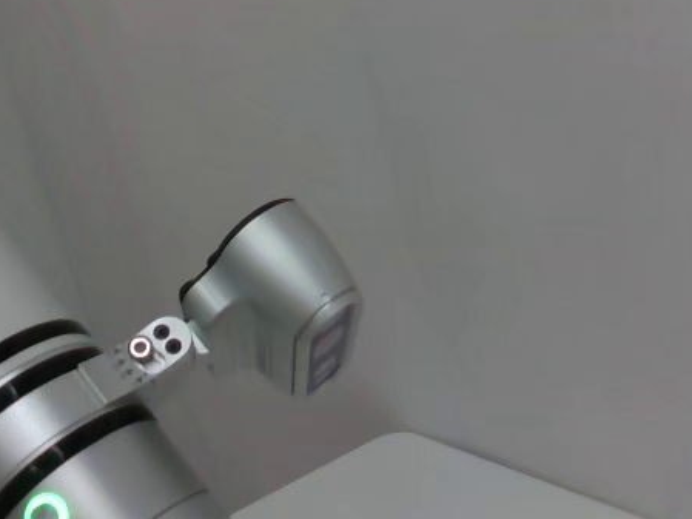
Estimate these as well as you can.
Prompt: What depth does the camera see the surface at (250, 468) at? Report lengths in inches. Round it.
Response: Around 40 inches.

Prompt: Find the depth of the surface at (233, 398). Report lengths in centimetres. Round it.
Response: Around 101 centimetres.

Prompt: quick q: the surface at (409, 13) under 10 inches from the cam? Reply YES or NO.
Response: NO.

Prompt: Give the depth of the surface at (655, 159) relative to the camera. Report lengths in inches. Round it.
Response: Around 19 inches.

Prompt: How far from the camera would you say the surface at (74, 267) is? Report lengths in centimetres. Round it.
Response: Around 120 centimetres.

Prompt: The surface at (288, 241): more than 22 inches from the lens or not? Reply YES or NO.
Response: NO.

